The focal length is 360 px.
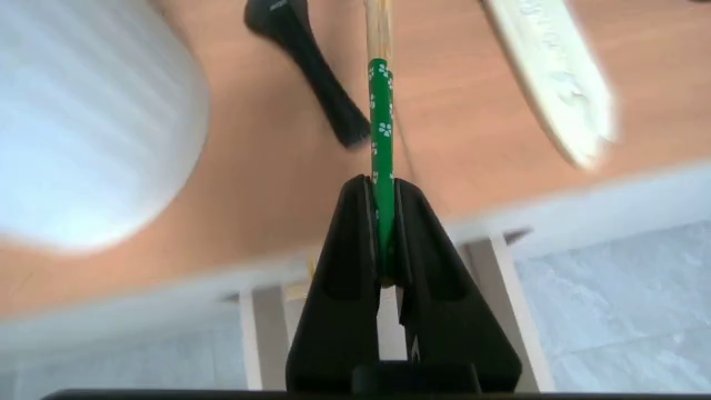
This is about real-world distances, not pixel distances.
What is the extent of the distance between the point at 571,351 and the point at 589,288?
156mm

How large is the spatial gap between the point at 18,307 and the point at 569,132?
371 millimetres

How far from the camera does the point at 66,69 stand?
15.2cm

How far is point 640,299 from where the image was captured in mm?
845

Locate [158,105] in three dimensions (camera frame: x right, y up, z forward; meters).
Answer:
(-0.113, 0.055, 0.208)

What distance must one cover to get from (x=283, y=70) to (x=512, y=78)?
0.531ft

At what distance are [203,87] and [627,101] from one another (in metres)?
0.28

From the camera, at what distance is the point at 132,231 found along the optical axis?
24.3 centimetres

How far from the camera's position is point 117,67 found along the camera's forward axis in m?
0.17

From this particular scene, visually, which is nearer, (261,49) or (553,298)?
(261,49)

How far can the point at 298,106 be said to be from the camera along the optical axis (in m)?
0.26

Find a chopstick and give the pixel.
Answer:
(381, 106)

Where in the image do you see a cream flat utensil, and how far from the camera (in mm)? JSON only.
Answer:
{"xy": [551, 67], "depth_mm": 239}

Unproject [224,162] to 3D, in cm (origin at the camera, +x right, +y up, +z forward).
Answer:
(-9.0, 2.7, 25.2)

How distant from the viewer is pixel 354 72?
0.884ft

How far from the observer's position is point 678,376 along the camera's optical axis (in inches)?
30.95

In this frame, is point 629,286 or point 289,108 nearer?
point 289,108

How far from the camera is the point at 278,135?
0.25m
